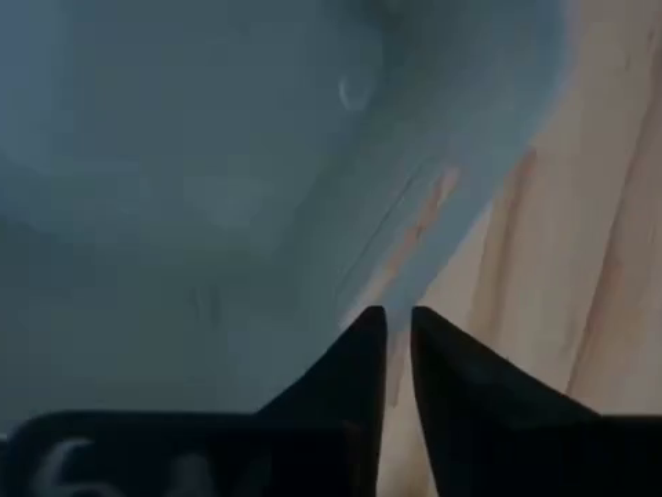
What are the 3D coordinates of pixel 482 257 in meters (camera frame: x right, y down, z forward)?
(0.118, 0.007, 0.342)

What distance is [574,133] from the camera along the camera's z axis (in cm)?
31.7

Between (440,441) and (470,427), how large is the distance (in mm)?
18

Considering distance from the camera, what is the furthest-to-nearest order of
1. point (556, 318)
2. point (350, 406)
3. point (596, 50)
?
point (556, 318) > point (596, 50) > point (350, 406)

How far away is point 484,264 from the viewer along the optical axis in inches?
13.49

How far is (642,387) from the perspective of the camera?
340mm

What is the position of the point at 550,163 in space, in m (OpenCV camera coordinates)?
(0.165, -0.064, 0.323)

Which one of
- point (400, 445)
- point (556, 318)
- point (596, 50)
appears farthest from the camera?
point (400, 445)

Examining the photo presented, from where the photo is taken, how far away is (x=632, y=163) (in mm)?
315

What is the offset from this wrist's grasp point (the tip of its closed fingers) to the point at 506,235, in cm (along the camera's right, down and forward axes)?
(11.8, -3.0, 22.8)

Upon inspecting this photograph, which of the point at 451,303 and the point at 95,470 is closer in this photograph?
the point at 95,470

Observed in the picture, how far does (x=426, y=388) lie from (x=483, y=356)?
0.70 inches

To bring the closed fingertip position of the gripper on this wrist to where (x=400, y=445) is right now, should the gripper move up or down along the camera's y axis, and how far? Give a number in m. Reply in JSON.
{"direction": "down", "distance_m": 0.149}

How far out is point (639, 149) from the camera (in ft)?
1.02

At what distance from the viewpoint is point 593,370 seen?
344 mm

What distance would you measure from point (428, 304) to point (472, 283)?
39mm

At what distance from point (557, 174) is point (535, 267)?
72 millimetres

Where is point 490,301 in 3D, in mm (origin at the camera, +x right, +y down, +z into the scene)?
(127, 42, 347)

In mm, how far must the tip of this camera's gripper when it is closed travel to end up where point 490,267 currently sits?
257

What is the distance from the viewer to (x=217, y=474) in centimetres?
3.7

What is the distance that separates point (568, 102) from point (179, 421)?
14.03 inches

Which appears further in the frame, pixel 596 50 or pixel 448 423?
pixel 596 50

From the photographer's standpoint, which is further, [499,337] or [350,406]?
[499,337]

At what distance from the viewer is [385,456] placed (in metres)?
0.38

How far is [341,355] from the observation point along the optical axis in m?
0.08

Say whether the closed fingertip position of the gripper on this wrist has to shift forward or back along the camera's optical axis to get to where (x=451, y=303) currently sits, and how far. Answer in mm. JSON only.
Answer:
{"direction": "forward", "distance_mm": 243}

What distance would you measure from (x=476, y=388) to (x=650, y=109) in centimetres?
34.3
